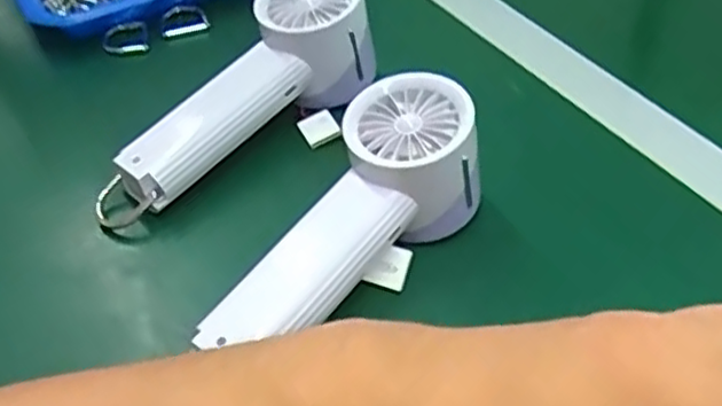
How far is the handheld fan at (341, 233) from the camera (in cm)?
36.5
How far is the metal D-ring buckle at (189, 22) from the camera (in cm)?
51.6
